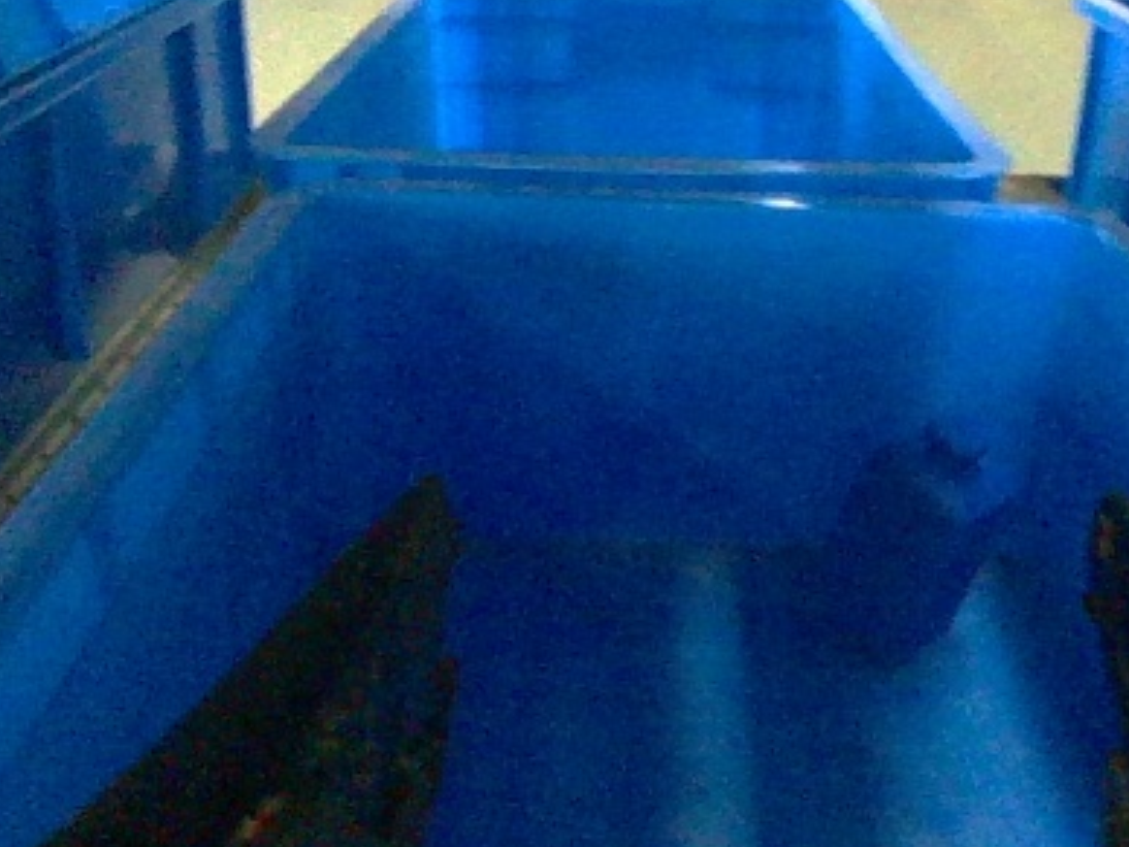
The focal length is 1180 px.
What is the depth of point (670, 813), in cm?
38.5
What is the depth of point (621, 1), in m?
0.865
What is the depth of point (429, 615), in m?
0.093
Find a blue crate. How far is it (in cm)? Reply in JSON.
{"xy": [493, 80], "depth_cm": 87.8}
